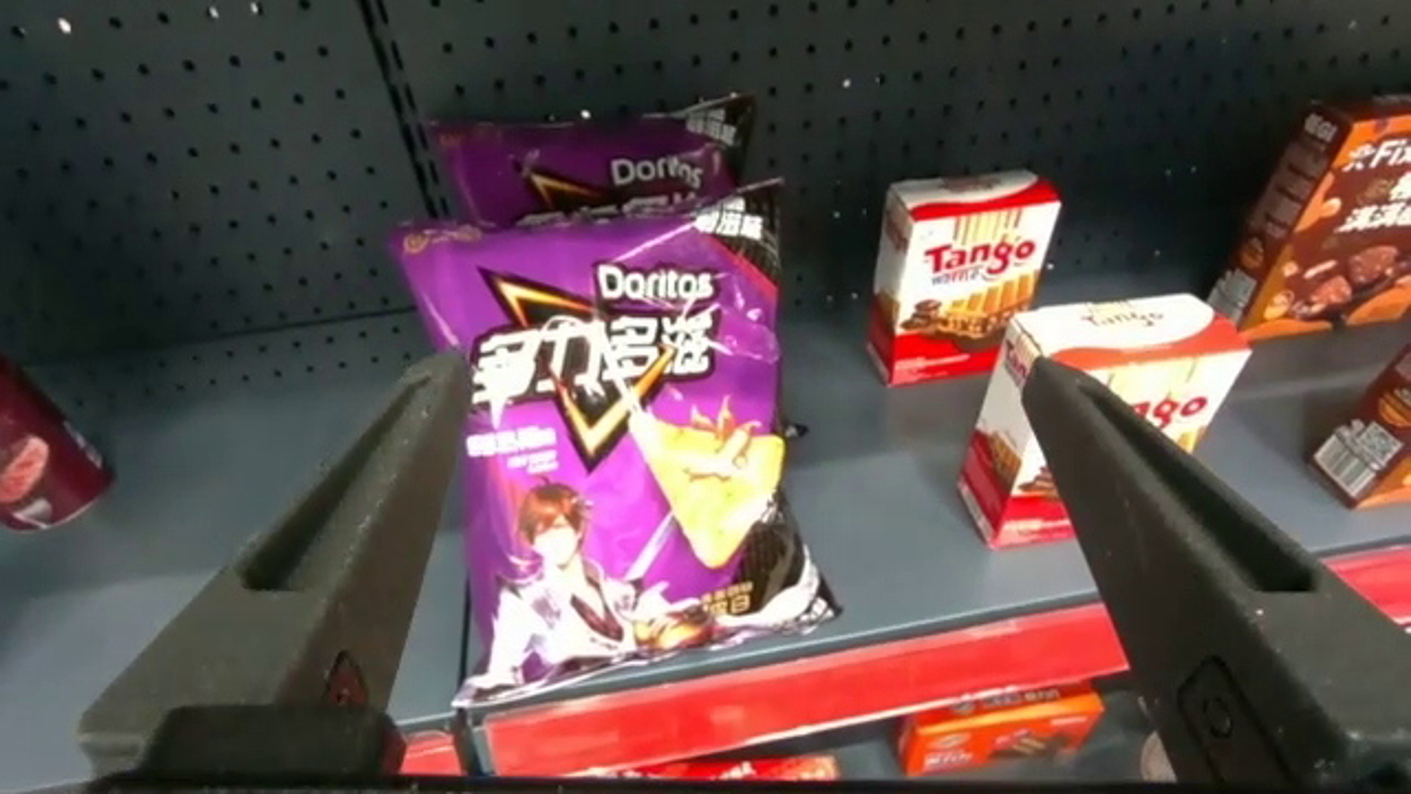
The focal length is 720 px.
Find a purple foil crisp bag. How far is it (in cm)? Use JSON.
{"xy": [640, 561], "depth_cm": 33.8}
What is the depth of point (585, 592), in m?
0.337
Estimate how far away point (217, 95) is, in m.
0.428
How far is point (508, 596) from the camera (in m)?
0.339
